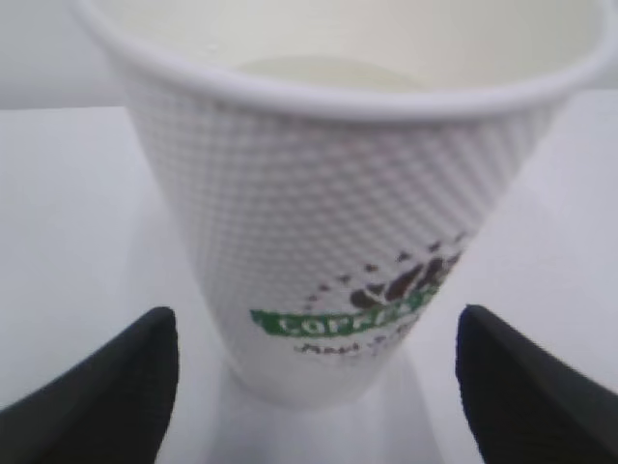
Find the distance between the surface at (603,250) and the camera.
Approx. 0.199 metres

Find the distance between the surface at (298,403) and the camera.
Approx. 0.143 metres

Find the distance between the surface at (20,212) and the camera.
Approx. 0.196 metres

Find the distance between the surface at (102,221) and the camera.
Approx. 0.195 metres

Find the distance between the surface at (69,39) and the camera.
Approx. 0.251 metres

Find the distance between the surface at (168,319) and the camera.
Approx. 0.108 metres

